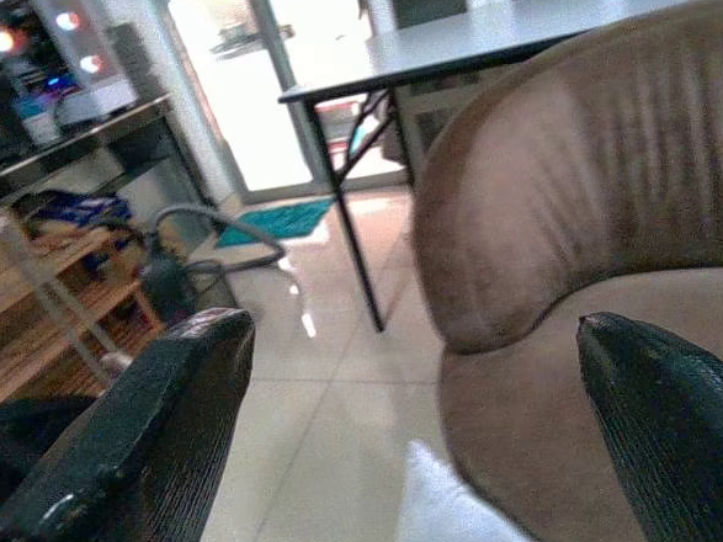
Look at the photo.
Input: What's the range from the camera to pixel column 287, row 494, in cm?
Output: 106.1
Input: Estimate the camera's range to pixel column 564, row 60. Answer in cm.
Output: 74.9
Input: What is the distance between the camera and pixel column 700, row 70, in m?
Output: 0.684
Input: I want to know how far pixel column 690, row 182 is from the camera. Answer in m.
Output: 0.704
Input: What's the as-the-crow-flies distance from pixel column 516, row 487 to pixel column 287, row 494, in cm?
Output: 65.0
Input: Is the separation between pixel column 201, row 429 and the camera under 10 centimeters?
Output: Yes.
